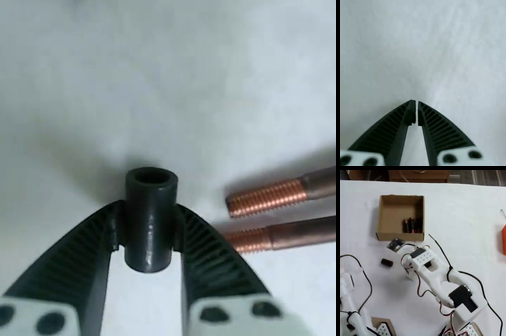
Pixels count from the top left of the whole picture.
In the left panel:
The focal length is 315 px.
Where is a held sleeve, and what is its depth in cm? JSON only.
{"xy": [150, 228], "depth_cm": 12.4}
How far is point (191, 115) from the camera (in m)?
0.122
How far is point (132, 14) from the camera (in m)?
0.108
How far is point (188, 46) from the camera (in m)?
0.111
